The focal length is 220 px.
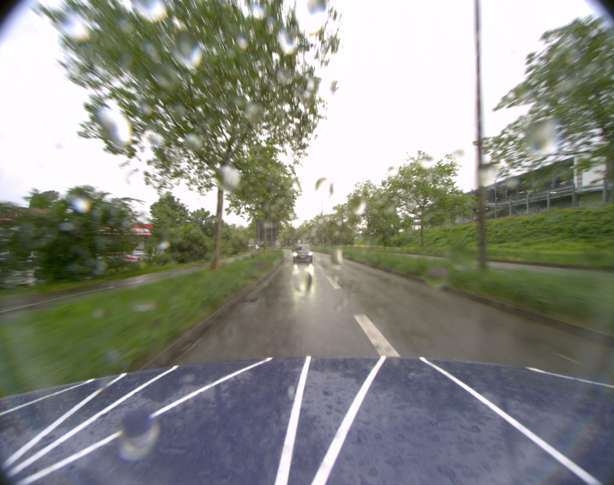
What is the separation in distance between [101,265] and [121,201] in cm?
380

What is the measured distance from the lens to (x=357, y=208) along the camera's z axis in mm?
40267

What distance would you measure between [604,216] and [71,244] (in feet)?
147

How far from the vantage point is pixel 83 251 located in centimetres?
1117

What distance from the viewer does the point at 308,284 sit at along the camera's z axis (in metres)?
9.00

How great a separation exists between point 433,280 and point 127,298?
9525 mm

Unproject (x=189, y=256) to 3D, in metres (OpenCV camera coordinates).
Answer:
(-11.77, 1.37, 22.30)

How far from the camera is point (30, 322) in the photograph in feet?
15.1

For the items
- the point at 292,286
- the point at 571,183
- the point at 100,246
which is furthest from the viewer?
the point at 571,183

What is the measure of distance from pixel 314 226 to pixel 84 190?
61.9 metres

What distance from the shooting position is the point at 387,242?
223 ft

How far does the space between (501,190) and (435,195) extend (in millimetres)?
77481

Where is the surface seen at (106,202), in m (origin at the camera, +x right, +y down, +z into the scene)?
(-11.17, -2.19, 12.50)

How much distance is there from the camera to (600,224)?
906 inches

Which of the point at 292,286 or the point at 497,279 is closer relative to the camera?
the point at 497,279

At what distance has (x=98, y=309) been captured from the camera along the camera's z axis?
5.23 m

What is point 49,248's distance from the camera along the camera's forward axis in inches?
397

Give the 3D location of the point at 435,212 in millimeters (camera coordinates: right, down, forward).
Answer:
(14200, -3311, 24278)

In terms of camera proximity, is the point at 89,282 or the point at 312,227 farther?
the point at 312,227

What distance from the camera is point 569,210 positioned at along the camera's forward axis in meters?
28.8

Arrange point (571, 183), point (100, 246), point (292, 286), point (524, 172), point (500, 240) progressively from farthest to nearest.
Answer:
point (571, 183)
point (500, 240)
point (524, 172)
point (100, 246)
point (292, 286)

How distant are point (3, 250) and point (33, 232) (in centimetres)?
110
